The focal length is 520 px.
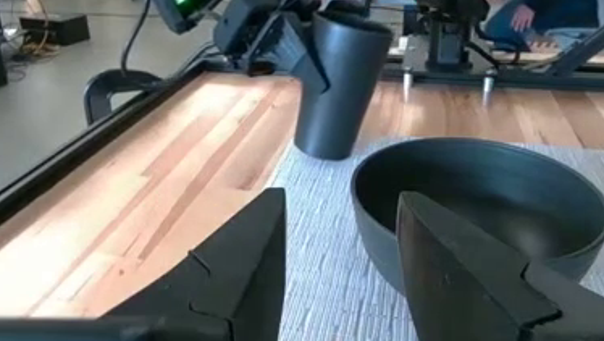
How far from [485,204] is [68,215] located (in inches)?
13.66

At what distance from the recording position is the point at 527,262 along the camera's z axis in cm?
7.6

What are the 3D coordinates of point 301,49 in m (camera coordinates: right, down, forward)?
(-0.001, -0.109, 0.462)

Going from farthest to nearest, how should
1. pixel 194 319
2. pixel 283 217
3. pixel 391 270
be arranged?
pixel 391 270 → pixel 283 217 → pixel 194 319

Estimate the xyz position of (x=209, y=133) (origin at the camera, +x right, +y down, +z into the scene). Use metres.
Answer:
(-0.108, -0.044, 0.610)

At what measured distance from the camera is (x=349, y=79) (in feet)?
1.559

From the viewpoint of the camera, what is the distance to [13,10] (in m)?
4.591

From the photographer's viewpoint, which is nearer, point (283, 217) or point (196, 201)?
point (283, 217)

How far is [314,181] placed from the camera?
0.501 meters

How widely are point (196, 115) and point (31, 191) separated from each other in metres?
0.226

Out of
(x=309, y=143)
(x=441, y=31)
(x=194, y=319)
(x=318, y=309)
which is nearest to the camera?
(x=194, y=319)

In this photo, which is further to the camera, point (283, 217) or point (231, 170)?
point (231, 170)

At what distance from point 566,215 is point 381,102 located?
36.6 centimetres

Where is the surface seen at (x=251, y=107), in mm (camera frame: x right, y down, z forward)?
(-67, -83, 681)

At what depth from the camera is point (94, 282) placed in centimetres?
38.6

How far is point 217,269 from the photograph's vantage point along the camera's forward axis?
0.071 meters

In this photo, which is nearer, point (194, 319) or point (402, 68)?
point (194, 319)

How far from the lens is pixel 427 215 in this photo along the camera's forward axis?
9.3 centimetres

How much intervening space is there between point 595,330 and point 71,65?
14.783 feet

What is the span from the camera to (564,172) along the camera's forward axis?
34.6 centimetres

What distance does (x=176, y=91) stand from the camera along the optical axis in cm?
73.9

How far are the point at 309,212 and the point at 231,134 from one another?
0.616 ft

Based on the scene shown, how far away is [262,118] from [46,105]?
315.6 cm
